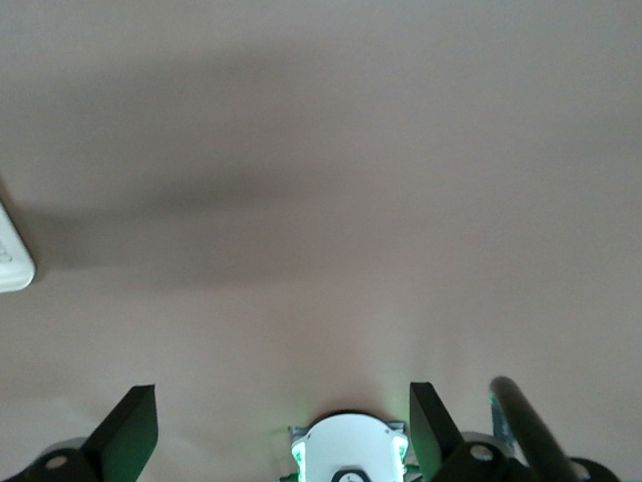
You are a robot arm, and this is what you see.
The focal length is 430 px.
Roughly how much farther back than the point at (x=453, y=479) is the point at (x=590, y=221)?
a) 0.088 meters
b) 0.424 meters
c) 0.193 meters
b)
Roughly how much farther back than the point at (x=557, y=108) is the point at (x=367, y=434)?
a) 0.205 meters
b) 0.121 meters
a)
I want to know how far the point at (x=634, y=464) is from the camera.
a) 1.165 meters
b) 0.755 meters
b)
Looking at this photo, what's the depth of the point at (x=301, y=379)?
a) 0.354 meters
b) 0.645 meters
b)
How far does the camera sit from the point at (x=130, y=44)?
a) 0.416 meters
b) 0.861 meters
a)
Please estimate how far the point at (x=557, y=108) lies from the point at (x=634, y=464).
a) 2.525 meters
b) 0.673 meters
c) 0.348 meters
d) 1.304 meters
b)
